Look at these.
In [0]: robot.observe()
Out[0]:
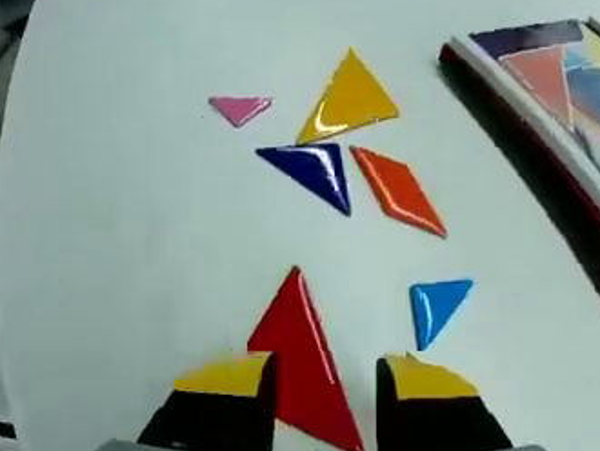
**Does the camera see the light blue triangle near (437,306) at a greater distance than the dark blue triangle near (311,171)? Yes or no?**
No

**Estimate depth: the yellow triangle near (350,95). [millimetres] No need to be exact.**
202 millimetres

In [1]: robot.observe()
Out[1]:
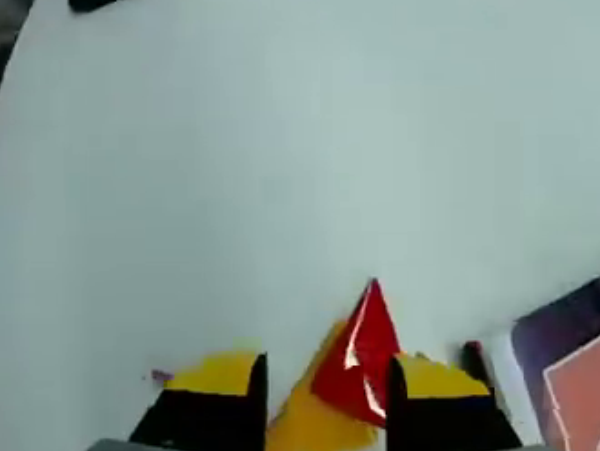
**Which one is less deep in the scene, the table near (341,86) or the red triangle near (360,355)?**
The red triangle

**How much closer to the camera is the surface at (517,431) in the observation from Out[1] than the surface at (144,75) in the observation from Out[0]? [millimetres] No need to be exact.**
100 millimetres

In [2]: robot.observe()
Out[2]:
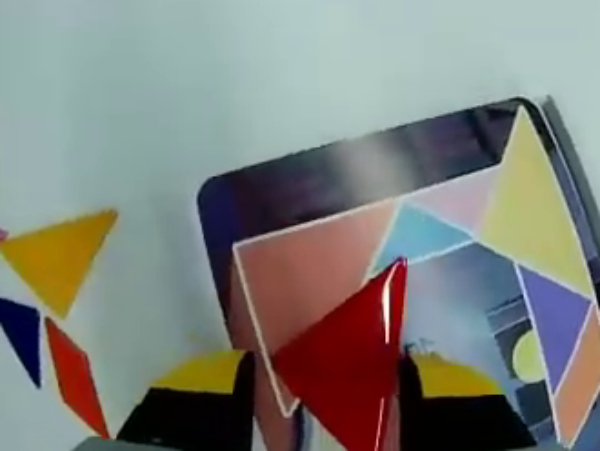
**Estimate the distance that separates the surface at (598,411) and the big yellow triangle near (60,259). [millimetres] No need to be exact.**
249 millimetres

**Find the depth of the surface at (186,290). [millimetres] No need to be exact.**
151 millimetres

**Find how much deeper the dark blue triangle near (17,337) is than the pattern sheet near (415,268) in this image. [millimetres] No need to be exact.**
21 millimetres

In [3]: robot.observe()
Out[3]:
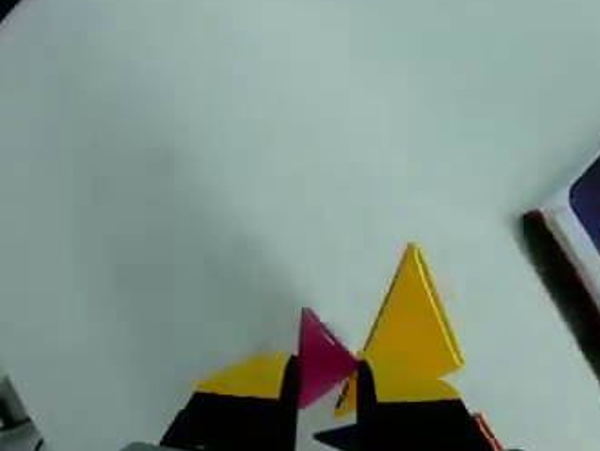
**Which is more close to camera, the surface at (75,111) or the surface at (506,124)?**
The surface at (506,124)

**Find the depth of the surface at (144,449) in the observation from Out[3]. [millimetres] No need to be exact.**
57 millimetres

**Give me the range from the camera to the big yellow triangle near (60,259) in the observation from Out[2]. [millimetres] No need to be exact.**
156 millimetres

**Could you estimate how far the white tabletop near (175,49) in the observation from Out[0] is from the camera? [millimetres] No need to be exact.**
228 millimetres

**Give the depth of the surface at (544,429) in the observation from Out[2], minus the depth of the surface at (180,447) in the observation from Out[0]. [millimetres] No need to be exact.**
46 millimetres

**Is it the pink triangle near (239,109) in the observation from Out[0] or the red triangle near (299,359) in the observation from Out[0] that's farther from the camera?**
The pink triangle

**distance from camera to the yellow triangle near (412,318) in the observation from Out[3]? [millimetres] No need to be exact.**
153 millimetres

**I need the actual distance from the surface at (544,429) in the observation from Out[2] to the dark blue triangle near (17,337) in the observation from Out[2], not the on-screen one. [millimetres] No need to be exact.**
242 millimetres

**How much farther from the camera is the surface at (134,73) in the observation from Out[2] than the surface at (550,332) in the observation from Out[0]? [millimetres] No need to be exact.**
29 millimetres

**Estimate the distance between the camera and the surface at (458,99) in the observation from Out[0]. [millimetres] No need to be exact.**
199 millimetres

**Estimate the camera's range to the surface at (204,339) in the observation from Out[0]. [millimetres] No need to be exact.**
147 millimetres

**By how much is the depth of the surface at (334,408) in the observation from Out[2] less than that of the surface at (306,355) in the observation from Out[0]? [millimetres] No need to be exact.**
24 millimetres

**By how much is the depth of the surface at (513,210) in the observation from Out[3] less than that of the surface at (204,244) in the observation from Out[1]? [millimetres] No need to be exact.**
38 millimetres

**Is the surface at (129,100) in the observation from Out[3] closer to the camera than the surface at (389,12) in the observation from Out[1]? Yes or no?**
Yes

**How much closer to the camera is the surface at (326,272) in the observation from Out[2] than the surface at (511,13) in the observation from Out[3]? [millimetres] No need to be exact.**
21 millimetres

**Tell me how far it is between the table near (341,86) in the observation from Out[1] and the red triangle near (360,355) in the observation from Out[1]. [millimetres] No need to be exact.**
150 millimetres

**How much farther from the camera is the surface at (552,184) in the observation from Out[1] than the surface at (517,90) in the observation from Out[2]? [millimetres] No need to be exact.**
24 millimetres

